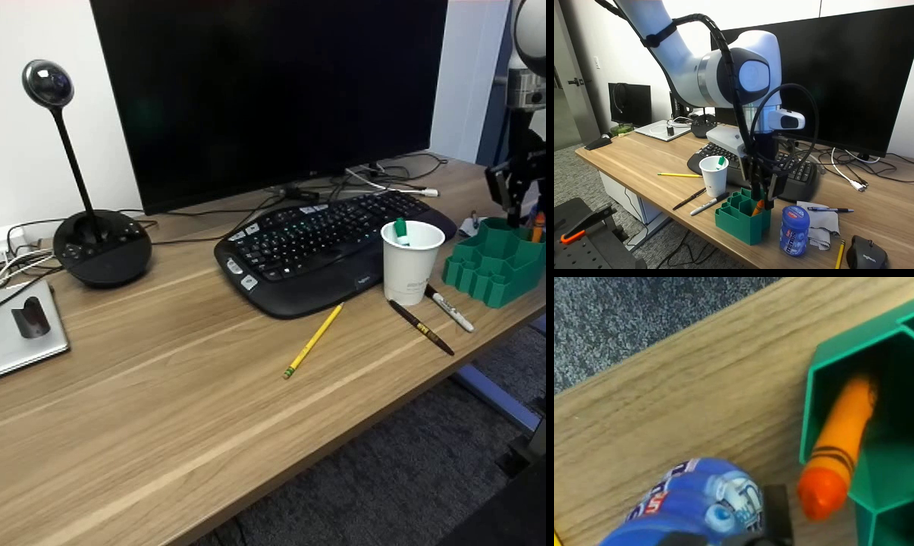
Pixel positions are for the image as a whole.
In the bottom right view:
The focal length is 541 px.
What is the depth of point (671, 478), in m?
0.24
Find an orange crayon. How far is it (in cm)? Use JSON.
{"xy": [839, 442], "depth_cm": 17.2}
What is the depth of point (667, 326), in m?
1.02
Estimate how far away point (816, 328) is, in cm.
25.0
